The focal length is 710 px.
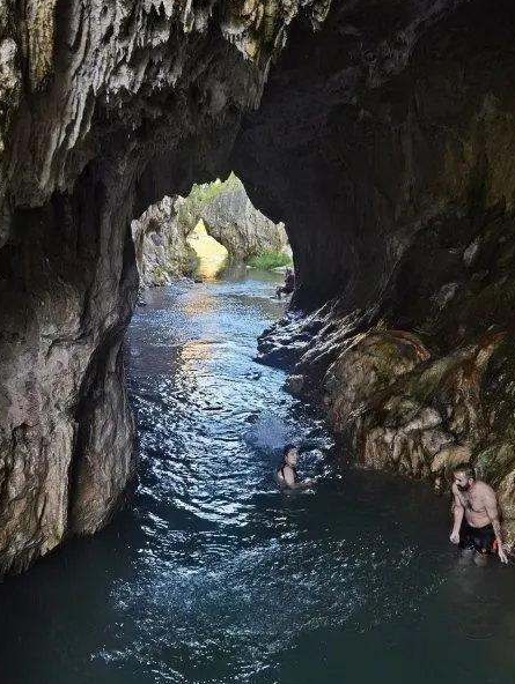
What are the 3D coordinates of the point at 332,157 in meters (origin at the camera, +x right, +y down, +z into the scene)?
(1.97, -4.79, 18.73)

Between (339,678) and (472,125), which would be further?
(472,125)

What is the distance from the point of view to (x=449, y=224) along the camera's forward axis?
15162mm

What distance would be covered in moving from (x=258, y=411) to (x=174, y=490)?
470cm

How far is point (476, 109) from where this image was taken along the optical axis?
14.6 m

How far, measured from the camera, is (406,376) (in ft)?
43.1

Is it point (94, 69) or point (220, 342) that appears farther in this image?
point (220, 342)

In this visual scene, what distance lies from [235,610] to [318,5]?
623 cm

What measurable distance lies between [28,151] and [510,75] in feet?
35.8

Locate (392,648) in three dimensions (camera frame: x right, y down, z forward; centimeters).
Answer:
(139, 316, 709)

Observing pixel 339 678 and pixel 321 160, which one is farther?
pixel 321 160

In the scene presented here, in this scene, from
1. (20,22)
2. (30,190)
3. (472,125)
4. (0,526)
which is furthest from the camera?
(472,125)

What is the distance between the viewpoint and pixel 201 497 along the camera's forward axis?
35.9 ft

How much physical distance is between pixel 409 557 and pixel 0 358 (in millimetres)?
5602

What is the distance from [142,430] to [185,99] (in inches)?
312

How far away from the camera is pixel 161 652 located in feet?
23.3

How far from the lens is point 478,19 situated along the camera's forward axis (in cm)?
1341

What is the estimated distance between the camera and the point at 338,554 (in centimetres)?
909

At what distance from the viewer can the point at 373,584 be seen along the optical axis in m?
8.33

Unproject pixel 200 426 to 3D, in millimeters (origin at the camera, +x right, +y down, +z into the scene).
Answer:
(-1158, 1746, 14507)

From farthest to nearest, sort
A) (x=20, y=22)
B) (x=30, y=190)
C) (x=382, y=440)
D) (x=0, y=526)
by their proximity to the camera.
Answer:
(x=382, y=440) > (x=0, y=526) > (x=30, y=190) > (x=20, y=22)

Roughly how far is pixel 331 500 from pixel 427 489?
1.57 metres

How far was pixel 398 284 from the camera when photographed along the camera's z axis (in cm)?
1574
